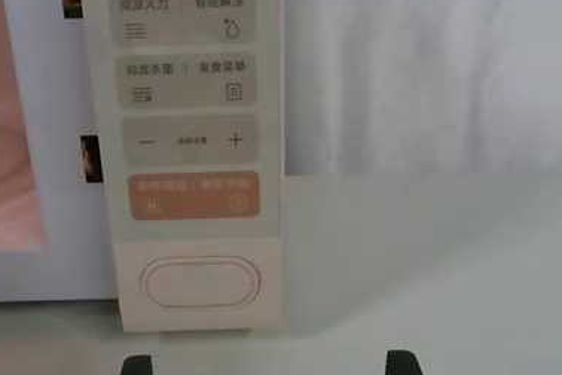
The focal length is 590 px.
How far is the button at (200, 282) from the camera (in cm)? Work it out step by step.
Actual span ~ 5.6 cm
Edges: (142, 284), (259, 281)
Apparent span = sqrt((259 - 142)**2 + (284 - 281)**2) = 117 px
Depth = focal length * actual span / apparent span = 590 * 5.6 / 117 = 28.2 cm
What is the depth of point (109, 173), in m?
0.257
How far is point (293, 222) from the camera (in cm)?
42.7
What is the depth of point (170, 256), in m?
0.273
